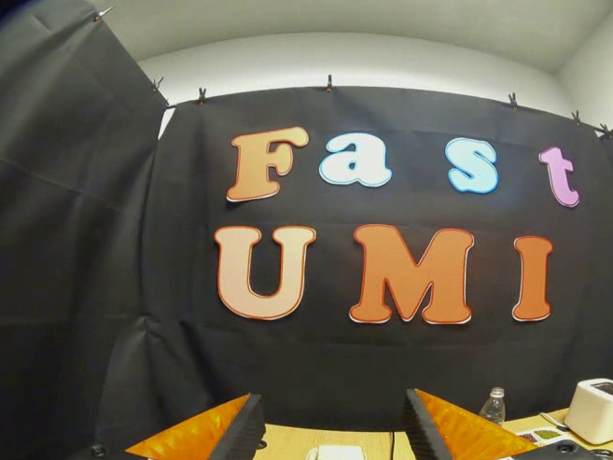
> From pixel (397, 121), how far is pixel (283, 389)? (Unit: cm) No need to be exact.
It's about 117 centimetres.
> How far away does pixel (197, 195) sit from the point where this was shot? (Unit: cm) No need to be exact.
111 centimetres or so.
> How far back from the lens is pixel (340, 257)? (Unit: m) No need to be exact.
0.91 metres, roughly.
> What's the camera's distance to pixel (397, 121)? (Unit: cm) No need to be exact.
Looks like 107 centimetres.
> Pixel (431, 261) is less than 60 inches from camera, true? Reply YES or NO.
YES
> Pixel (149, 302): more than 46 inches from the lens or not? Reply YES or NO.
NO
